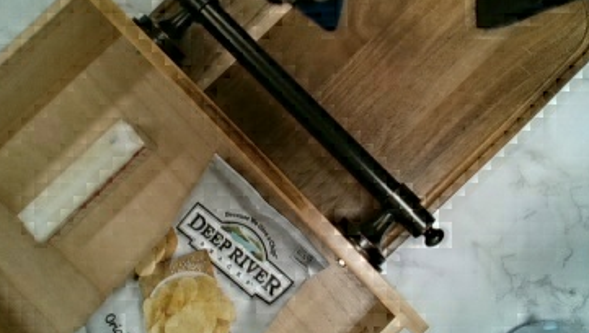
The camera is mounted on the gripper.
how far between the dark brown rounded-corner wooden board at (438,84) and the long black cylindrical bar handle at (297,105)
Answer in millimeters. ~141 mm.
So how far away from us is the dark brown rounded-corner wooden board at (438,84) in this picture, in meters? ~0.443 m.
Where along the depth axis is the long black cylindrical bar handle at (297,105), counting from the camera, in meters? ~0.384 m.
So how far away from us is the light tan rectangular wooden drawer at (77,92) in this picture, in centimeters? ~45.9 cm.
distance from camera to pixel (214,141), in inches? ~17.4 in.
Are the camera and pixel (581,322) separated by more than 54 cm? No.
